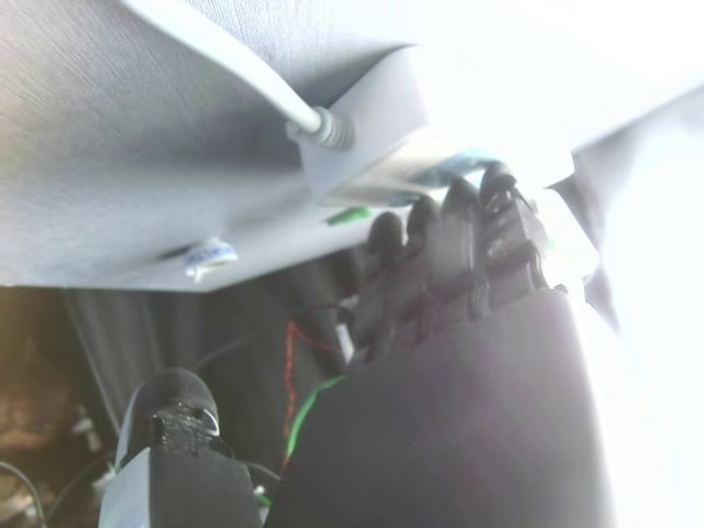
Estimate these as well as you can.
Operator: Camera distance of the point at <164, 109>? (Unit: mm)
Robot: 112 mm
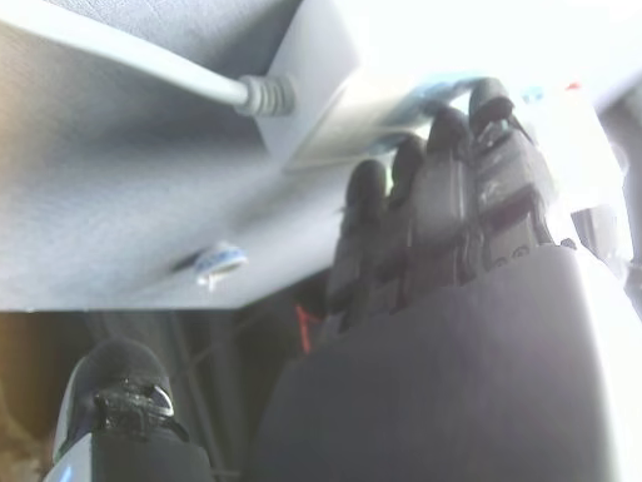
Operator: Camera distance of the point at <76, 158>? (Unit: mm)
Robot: 157 mm
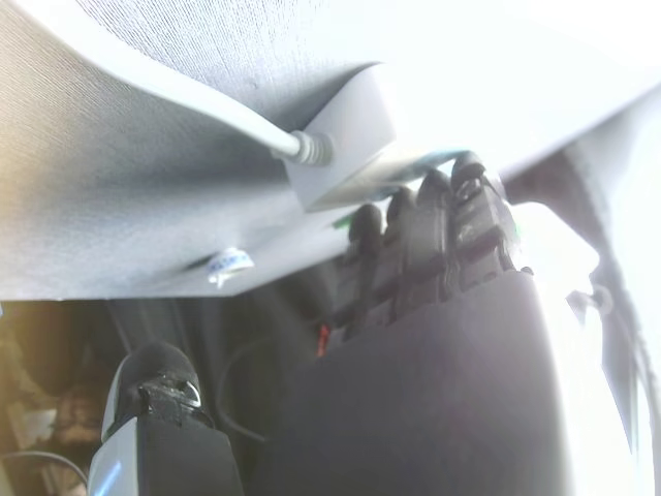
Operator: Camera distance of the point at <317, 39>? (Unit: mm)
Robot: 96 mm
